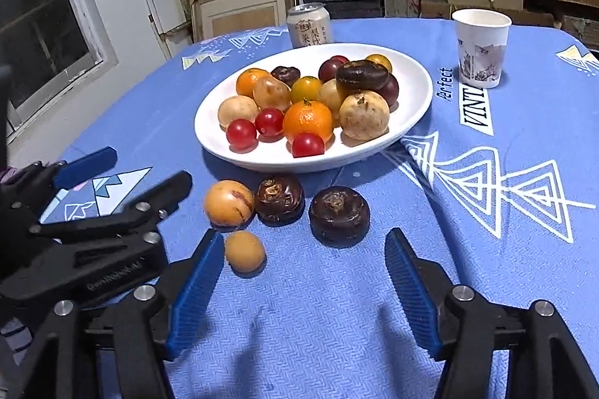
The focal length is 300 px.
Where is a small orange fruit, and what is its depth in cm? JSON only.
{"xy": [246, 251], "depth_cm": 19.0}
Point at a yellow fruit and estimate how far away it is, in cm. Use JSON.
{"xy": [229, 203], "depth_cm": 22.0}
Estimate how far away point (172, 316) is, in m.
0.068
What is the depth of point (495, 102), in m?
0.288
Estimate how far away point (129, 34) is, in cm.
124.1
